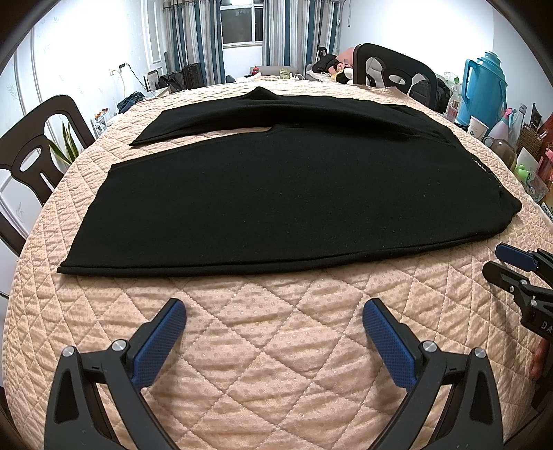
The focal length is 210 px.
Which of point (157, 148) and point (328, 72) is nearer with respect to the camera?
point (157, 148)

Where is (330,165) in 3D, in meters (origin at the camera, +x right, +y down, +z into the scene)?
(0.053, -0.068, 0.186)

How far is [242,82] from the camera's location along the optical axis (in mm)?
462

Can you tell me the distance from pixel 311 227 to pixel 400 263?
2.70 inches

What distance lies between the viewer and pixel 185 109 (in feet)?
1.018

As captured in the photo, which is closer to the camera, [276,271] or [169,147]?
[276,271]

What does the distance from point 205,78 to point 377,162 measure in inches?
163.72

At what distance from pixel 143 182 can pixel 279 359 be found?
0.635 feet

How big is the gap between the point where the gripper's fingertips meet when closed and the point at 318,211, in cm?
6.7

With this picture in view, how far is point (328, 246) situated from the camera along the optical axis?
13.2cm

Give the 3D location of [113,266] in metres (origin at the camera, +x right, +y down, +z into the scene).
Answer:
(-0.114, 0.020, 0.119)

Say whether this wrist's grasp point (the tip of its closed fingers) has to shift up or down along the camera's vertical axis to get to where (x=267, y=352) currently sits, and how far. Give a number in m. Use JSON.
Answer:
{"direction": "down", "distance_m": 0.023}

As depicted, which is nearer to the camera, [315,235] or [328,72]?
[315,235]

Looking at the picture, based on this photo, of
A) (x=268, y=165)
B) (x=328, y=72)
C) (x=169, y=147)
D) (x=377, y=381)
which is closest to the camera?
(x=377, y=381)

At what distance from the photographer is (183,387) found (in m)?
0.081

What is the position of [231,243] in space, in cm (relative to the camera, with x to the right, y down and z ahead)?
(-2.7, 0.3, 13.4)

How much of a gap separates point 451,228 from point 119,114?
7.732 ft

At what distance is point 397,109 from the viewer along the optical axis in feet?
1.190

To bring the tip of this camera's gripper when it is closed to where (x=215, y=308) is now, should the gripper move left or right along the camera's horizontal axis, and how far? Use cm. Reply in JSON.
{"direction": "left", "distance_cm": 3.2}

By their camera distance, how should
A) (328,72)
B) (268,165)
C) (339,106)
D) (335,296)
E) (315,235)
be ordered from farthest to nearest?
(328,72) > (339,106) > (268,165) > (315,235) > (335,296)

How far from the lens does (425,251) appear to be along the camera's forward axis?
0.132 meters

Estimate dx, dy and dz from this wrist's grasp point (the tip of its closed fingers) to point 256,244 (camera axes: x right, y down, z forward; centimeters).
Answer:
(-1.0, -3.1, 0.3)

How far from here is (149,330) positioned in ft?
0.248

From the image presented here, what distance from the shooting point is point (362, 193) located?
6.39 inches

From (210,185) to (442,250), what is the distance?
0.202 metres

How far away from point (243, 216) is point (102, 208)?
0.152 m

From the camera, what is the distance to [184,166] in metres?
0.189
